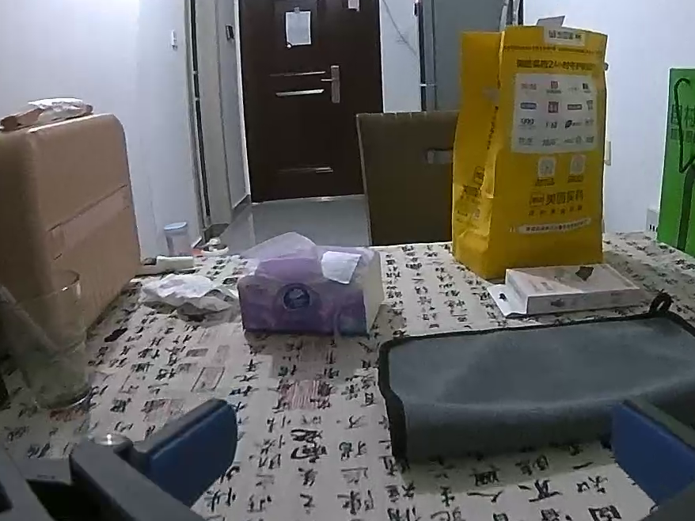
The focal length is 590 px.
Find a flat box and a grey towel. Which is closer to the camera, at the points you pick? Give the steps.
Flat box: pixel (573, 287), depth ≈ 62.8 cm
Grey towel: pixel (557, 382), depth ≈ 44.5 cm
Depths: 44.5 < 62.8
Answer: grey towel
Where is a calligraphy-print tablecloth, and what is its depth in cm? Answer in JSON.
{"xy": [431, 508], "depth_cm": 33.6}
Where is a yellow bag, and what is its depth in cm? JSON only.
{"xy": [529, 152], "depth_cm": 67.2}
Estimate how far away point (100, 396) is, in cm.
45.7
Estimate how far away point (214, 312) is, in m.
0.646
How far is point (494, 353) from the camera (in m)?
0.499
